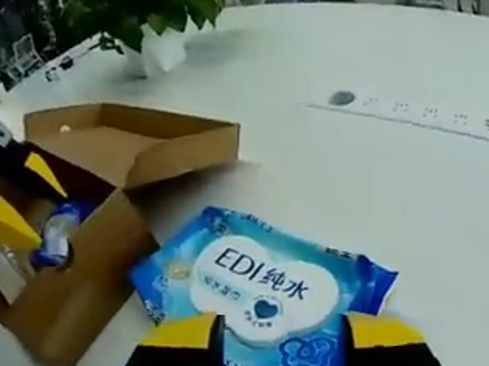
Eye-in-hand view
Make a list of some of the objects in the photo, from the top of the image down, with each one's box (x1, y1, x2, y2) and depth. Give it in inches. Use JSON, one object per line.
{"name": "office chair", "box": [8, 34, 45, 81], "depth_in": 140.6}
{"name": "small blue white package", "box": [31, 202, 96, 268], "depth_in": 10.2}

